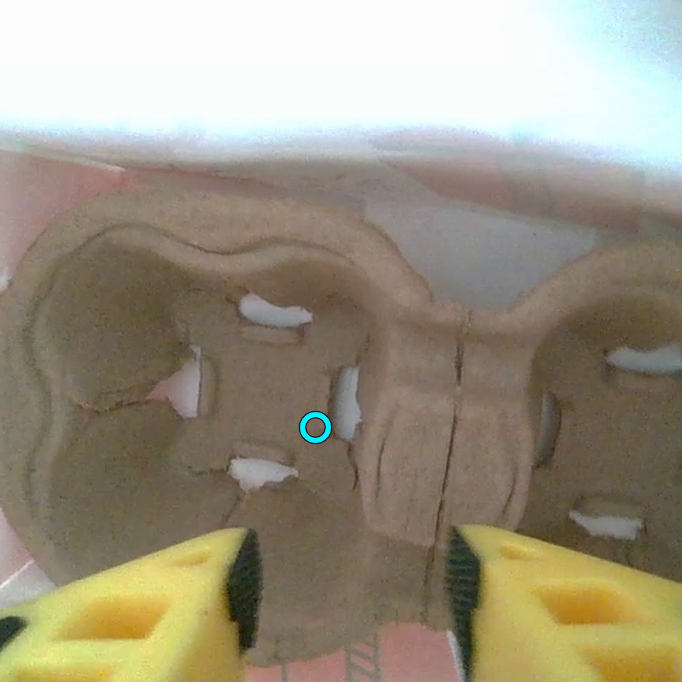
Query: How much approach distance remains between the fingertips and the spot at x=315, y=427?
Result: 7.7 cm ahead.
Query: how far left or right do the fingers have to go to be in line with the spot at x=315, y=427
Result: Estimate: 1.1 cm left.
